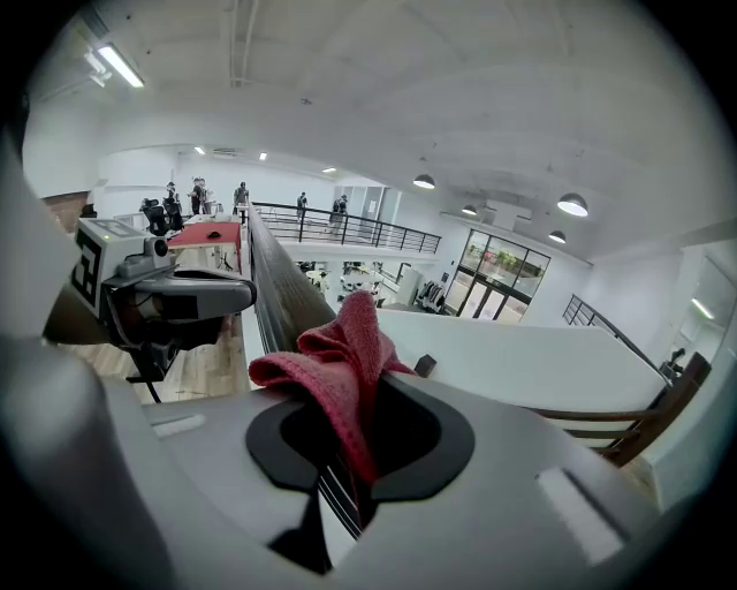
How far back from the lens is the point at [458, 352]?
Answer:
approximately 54.3 inches
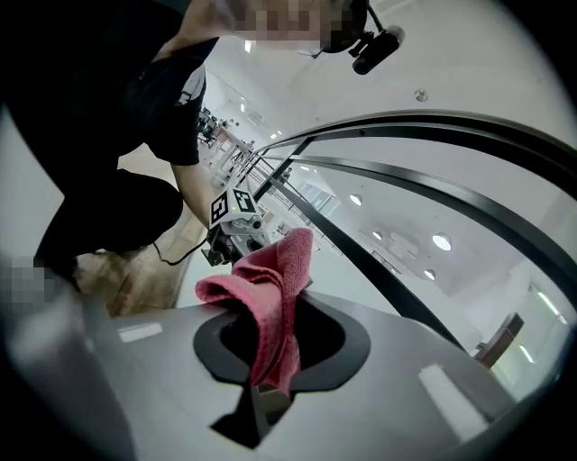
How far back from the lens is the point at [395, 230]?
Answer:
approximately 194.1 inches
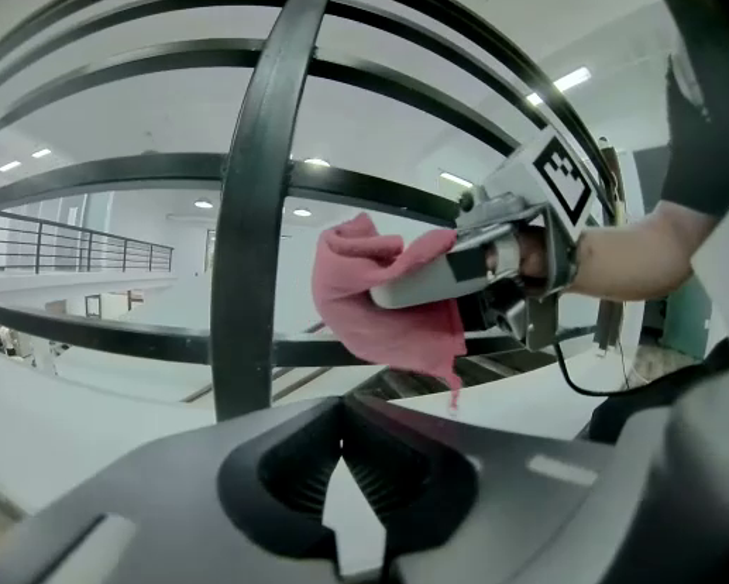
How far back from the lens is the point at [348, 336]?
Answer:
approximately 6.4 inches
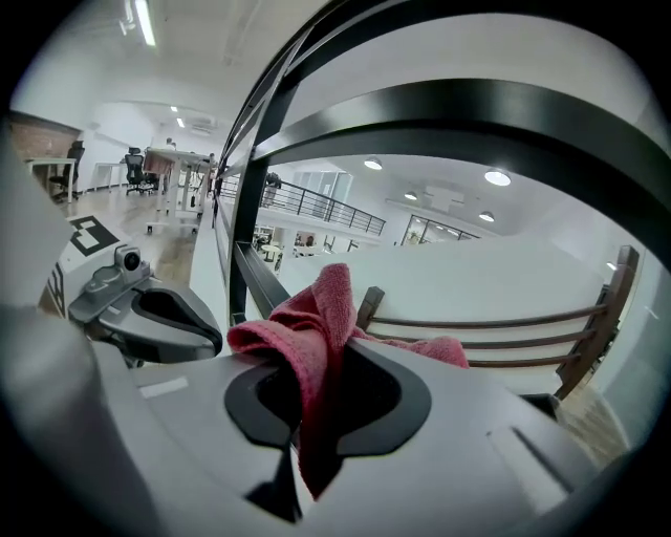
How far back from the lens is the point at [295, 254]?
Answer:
approximately 203.2 inches
